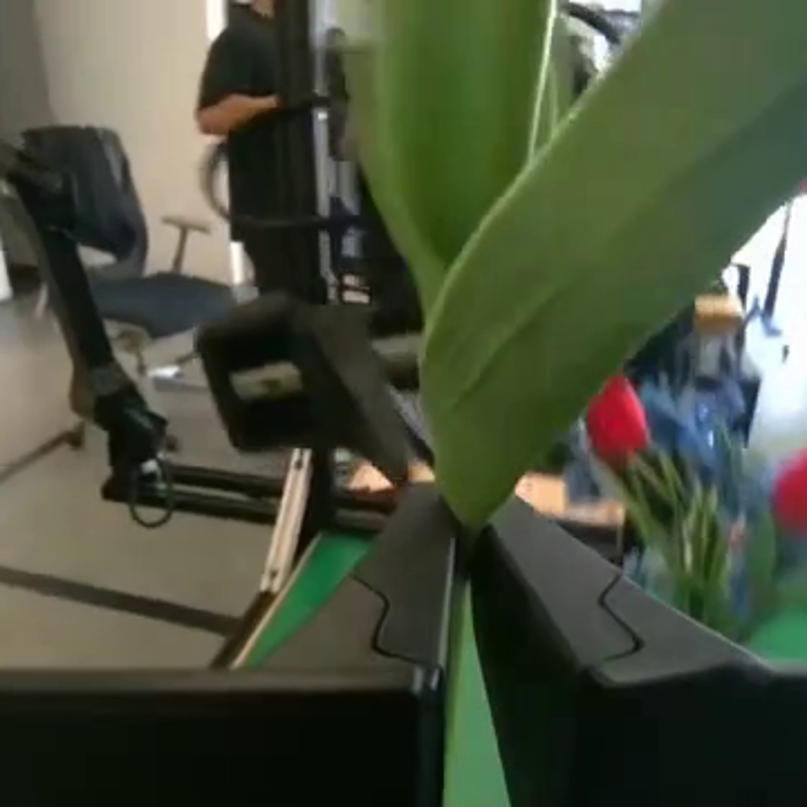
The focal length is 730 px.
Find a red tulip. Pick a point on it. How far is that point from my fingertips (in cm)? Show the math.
Where the fingertips would meet: at (475, 519), depth ~ 10.9 cm
Red tulip: at (615, 418), depth ~ 39.7 cm
Ahead = object depth - fingertip depth = 39.7 - 10.9 = 28.8 cm
Right of the fingertips ~ 10.5 cm
Down from the fingertips ~ -0.6 cm
Total distance = sqrt(ahead**2 + right**2 + down**2) = sqrt(28.8**2 + 10.5**2 + (-0.6)**2) = 30.7 cm
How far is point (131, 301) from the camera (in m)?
2.701
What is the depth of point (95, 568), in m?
2.107
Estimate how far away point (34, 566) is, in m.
2.109
